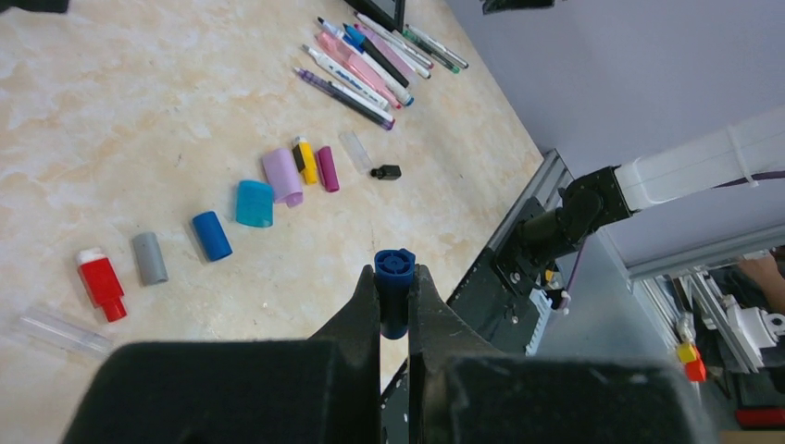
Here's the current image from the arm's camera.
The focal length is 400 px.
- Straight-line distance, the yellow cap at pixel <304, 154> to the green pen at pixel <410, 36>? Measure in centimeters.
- approx. 31.3 centimeters
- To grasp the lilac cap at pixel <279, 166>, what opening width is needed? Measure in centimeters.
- approx. 2.3 centimeters
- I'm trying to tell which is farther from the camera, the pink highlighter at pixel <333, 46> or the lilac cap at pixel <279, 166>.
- the pink highlighter
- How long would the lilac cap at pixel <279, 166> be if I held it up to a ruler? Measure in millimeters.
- approx. 45 millimeters
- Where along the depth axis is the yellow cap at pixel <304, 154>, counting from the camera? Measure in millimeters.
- approx. 338 millimeters
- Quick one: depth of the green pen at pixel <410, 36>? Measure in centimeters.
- approx. 55.6 centimeters
